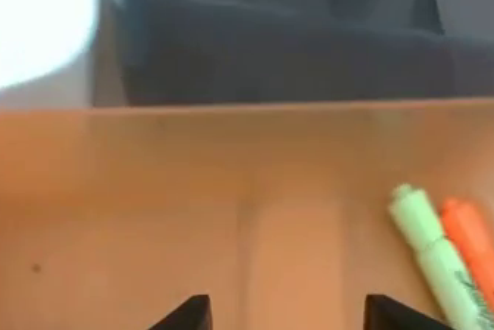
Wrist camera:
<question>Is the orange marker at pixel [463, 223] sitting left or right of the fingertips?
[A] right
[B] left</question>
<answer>A</answer>
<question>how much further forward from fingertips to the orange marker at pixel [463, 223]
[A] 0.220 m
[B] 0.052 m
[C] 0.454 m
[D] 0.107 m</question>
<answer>D</answer>
